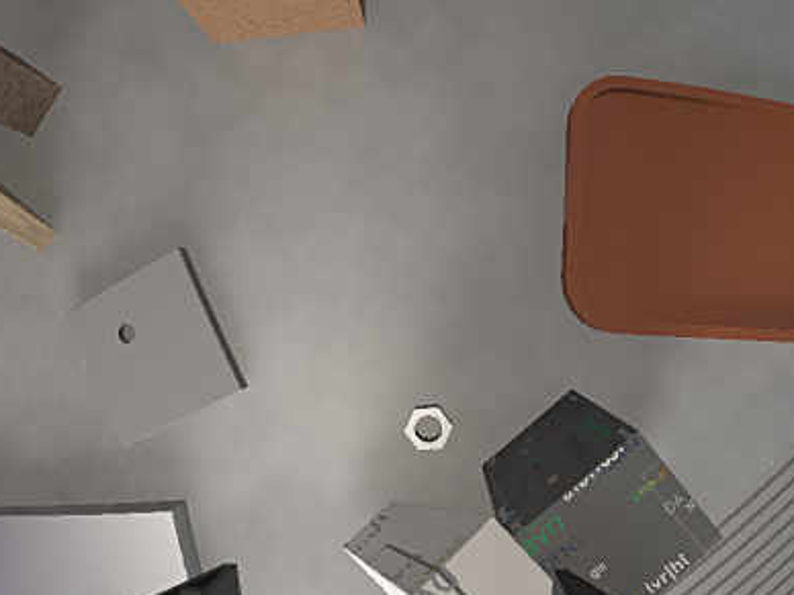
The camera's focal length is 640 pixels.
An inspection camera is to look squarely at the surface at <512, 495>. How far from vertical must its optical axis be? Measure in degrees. 90
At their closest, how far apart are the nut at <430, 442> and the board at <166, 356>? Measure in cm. 7.9
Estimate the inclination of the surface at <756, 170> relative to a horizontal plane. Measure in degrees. 0
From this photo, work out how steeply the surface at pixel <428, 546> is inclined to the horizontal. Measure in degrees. 90
